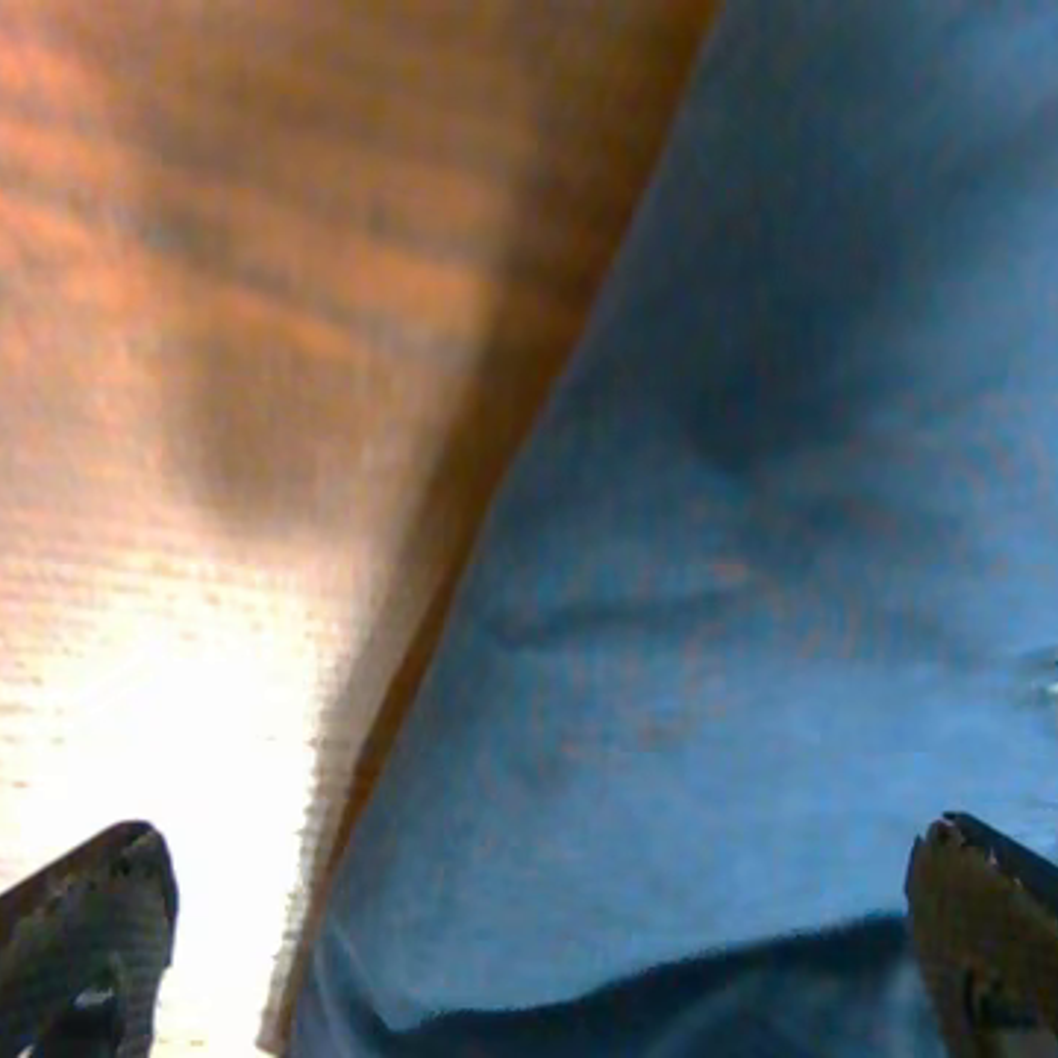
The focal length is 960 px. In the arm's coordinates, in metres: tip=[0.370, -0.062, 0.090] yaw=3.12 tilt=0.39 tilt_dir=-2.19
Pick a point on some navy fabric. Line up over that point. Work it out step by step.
Navy fabric: pixel (1018, 398)
Going straight down, the gripper lands at: (426, 634)
Offset right in the picture ≈ 0.124 m
Offset up in the picture ≈ 0.049 m
Picture right, in the arm's axes = (cos(yaw), sin(yaw)) = (cos(3.12), sin(3.12)) = (-1.000, 0.022)
Picture up, in the arm's axes = (-sin(yaw), cos(yaw)) = (-0.022, -1.000)
Move = offset right * picture right + offset up * picture up = 0.124 * (-1.000, 0.022) + 0.049 * (-0.022, -1.000) = (-0.125, -0.046) m
New position = tip + move = (0.370, -0.062) + (-0.125, -0.046) = (0.245, -0.108) m
Length of the move = sqrt((-0.125)^2 + (-0.046)^2) = 0.133 m
Lined up before the move (within 0.02 m)? 0.133 >= 0.02, so no
